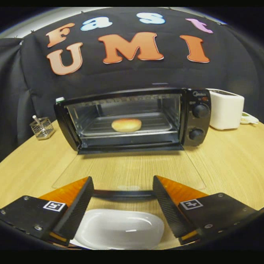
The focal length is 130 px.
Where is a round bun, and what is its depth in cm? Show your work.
Pixel: (126, 125)
Edges: (111, 125), (141, 125)
Apparent span = 141 - 111 = 30 px
Real span ~ 7.2 cm
Depth = focal length * real span / apparent span = 130 * 7.2 / 30 = 31.2 cm
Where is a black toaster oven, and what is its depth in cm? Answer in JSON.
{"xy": [198, 118], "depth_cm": 25.0}
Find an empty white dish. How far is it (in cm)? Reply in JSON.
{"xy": [119, 228], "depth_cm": 15.4}
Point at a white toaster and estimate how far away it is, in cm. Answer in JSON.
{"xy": [226, 109], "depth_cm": 33.3}
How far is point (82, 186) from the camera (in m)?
0.125
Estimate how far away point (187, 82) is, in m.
0.652
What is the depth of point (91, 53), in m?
0.619
